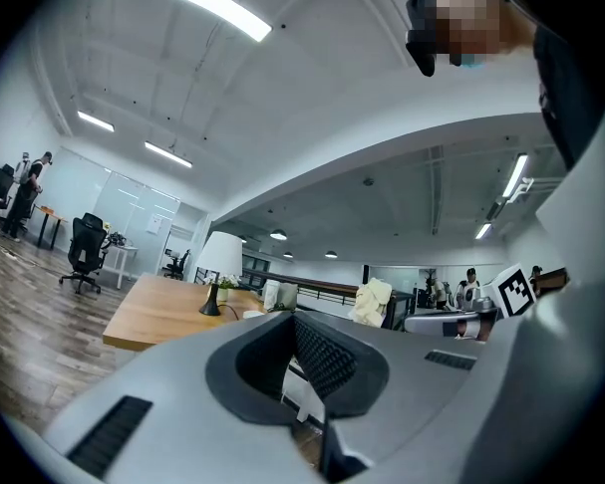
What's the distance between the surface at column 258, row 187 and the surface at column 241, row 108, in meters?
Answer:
Looks like 1.658m.
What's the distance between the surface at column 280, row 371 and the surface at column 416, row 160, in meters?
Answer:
Looks like 3.464m.
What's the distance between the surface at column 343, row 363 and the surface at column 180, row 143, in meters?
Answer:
Looks like 4.988m.
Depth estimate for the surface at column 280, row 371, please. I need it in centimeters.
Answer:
8.1cm or so.
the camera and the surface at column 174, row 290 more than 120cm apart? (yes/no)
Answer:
No.
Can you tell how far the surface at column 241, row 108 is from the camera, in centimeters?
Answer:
It's roughly 210.8cm from the lens.
